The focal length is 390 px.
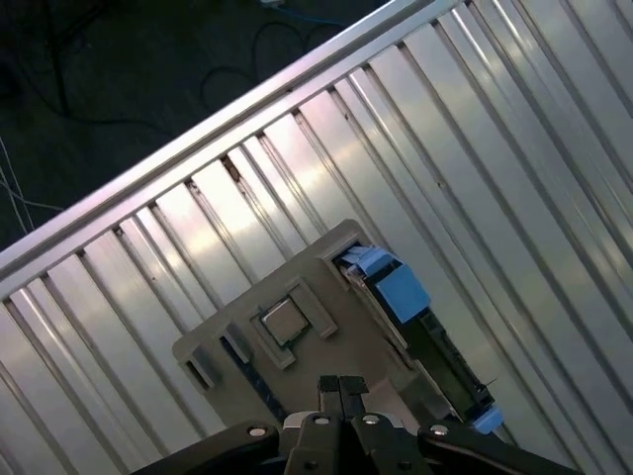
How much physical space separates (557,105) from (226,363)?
401mm

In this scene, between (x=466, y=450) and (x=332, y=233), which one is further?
(x=332, y=233)

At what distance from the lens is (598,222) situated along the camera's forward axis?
0.379 metres

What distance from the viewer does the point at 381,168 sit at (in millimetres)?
375

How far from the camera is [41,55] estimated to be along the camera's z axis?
1.159 m

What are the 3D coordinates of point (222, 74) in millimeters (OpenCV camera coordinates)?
(-283, -514, 1189)

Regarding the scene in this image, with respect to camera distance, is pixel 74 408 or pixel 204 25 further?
pixel 204 25

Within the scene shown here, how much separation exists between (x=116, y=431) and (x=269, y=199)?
0.260m

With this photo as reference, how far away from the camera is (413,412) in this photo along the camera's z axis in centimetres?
36.5

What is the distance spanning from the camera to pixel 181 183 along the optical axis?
364 millimetres

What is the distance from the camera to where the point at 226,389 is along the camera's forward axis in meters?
0.358

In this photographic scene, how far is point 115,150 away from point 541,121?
1.163 m

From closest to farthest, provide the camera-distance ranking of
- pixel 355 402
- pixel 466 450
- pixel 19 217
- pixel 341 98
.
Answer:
pixel 466 450 → pixel 355 402 → pixel 341 98 → pixel 19 217

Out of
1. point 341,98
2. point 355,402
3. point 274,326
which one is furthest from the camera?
point 341,98

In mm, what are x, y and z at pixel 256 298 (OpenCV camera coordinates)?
(-53, 50, 358)

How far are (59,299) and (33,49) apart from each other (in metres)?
1.179

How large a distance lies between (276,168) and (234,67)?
0.968 meters

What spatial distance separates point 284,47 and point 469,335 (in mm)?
1104

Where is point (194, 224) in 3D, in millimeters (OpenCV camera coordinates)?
(-112, -18, 365)

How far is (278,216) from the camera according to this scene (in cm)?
36.8

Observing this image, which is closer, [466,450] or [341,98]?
[466,450]

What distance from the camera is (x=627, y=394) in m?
0.380

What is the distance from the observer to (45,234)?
35.7 centimetres
